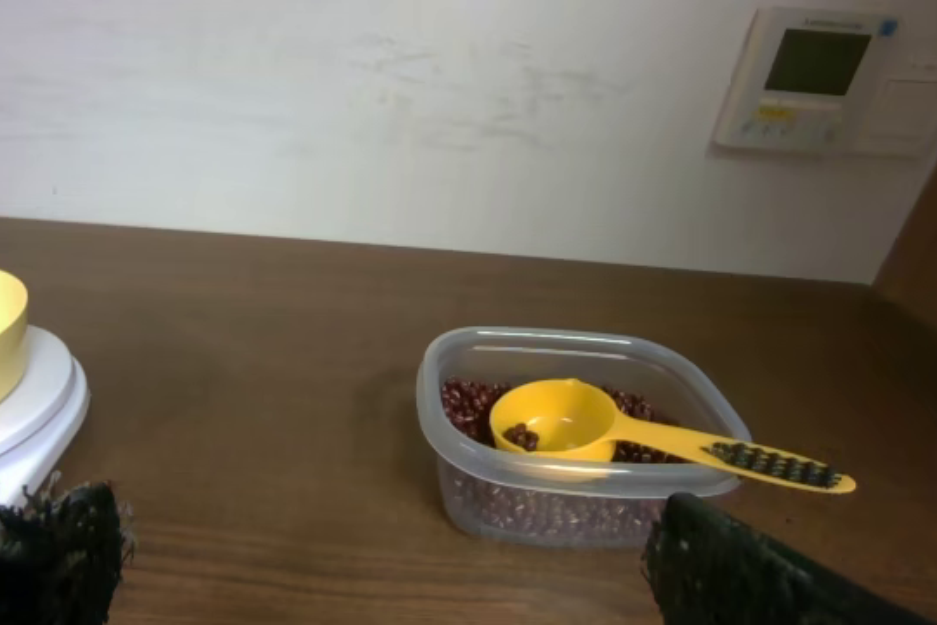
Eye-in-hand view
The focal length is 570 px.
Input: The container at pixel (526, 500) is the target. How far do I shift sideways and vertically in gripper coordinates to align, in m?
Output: 0.06 right; 0.12 down
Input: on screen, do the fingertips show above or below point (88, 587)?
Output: above
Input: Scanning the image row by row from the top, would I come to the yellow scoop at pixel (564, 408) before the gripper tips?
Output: yes
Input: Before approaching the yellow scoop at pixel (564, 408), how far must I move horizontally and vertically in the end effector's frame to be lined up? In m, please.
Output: 0.09 right; 0.11 down
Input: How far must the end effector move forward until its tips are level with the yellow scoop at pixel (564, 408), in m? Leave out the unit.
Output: 0.19
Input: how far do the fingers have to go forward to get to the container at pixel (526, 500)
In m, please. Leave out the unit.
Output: 0.13
